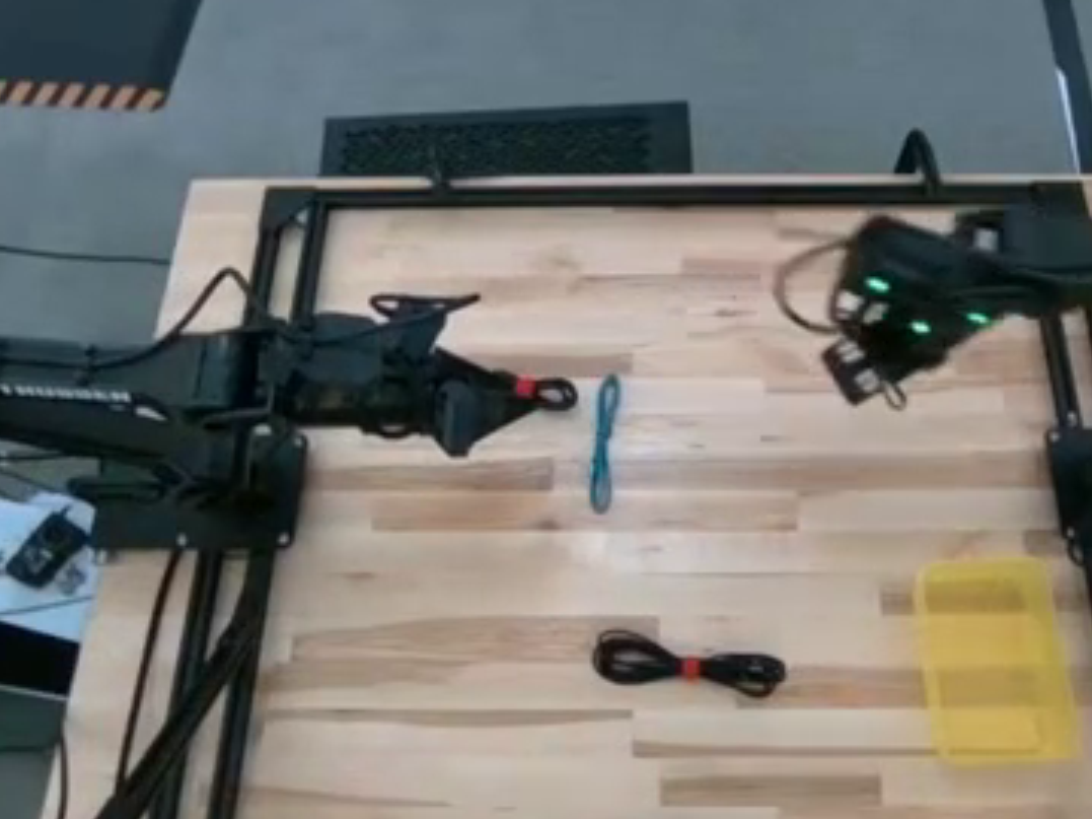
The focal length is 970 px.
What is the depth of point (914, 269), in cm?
72.8
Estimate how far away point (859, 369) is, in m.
0.81
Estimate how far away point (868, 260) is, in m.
0.73
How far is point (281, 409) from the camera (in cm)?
77.3
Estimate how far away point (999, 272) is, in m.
0.68
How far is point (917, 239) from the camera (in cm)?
72.0
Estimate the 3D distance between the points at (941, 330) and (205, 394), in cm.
57.5
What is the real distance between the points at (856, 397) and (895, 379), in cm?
6.5
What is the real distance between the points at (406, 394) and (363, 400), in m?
0.04
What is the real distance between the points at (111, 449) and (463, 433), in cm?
33.3
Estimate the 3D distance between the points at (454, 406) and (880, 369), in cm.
35.1
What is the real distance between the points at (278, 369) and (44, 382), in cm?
16.7
